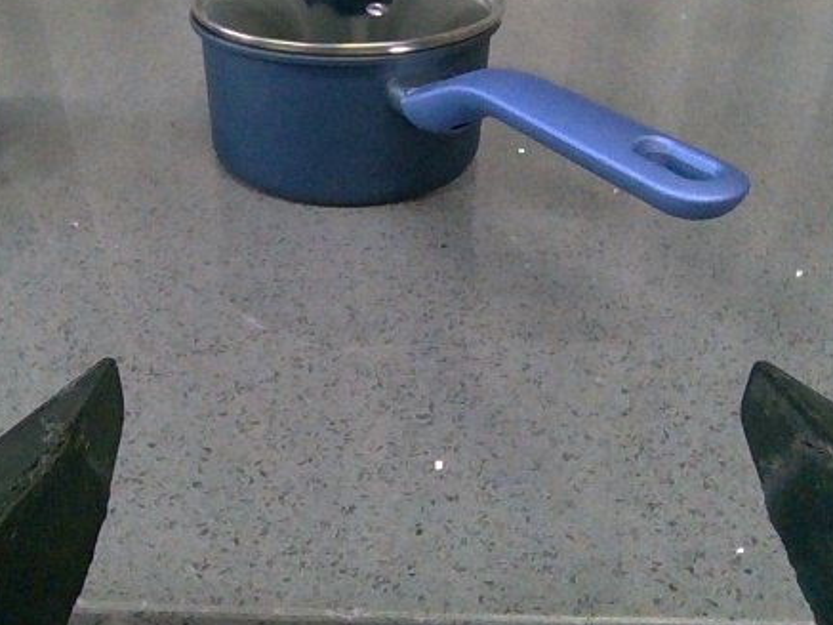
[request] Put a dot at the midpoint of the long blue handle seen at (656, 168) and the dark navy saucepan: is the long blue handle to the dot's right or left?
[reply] right
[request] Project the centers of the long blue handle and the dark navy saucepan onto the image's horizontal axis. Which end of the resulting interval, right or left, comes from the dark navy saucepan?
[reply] left
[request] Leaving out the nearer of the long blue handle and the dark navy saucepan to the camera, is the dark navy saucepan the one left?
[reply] yes
